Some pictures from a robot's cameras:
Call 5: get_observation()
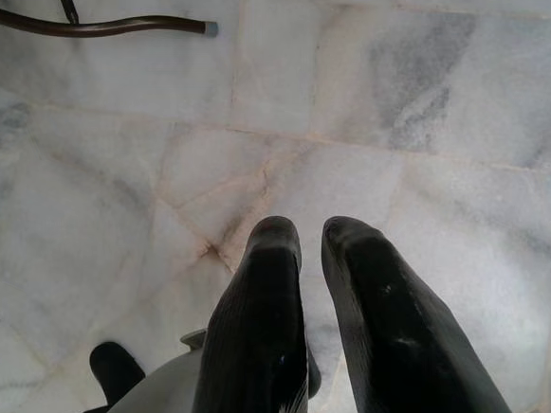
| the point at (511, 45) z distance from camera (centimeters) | 64.4 |
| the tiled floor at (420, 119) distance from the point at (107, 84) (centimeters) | 60.3 |
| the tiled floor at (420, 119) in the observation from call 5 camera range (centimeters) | 65.3 |
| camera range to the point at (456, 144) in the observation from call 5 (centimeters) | 64.2 |
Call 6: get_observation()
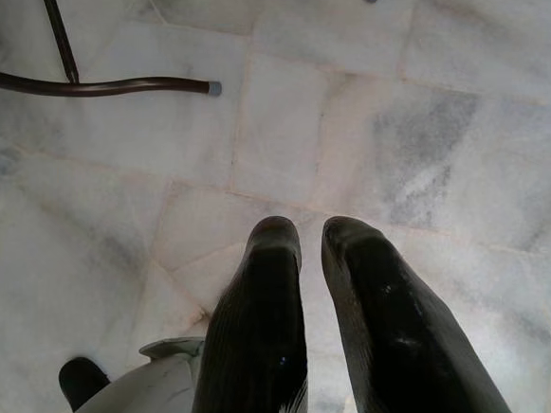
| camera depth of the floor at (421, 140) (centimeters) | 67.0 |
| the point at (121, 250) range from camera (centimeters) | 68.8 |
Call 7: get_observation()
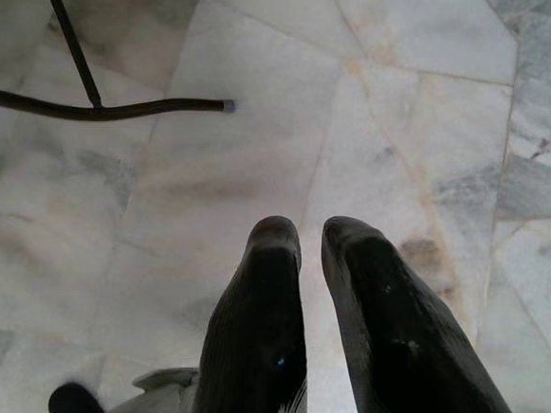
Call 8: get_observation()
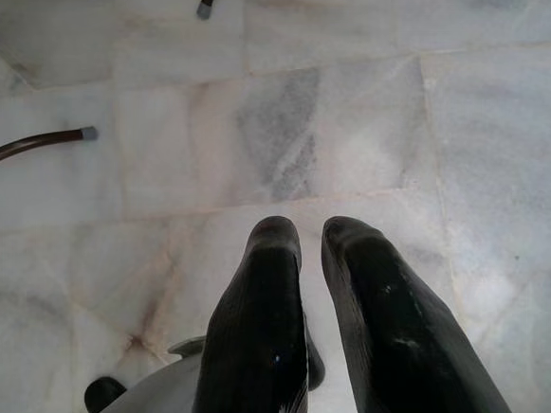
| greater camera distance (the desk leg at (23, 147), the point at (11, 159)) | point at (11, 159) |
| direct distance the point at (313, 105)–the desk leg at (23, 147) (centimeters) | 55.0 |
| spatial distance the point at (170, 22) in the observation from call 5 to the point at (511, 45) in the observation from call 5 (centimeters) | 58.4 |
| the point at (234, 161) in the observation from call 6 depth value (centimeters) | 69.2 |
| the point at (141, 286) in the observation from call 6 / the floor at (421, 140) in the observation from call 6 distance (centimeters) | 55.8 |
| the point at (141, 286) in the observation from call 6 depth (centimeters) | 67.6 |
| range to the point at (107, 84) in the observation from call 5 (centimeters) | 75.9 |
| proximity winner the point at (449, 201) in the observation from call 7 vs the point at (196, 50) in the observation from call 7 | point at (449, 201) in the observation from call 7 |
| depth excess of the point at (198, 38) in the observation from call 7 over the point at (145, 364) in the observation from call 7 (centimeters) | 16.1 |
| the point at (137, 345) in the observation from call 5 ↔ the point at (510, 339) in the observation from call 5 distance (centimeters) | 62.2 |
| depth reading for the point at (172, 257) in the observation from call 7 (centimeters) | 70.2 |
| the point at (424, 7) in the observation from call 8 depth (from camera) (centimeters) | 72.7 |
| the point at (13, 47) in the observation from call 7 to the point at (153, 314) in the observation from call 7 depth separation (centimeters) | 19.2 |
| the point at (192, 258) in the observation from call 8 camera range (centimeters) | 69.4 |
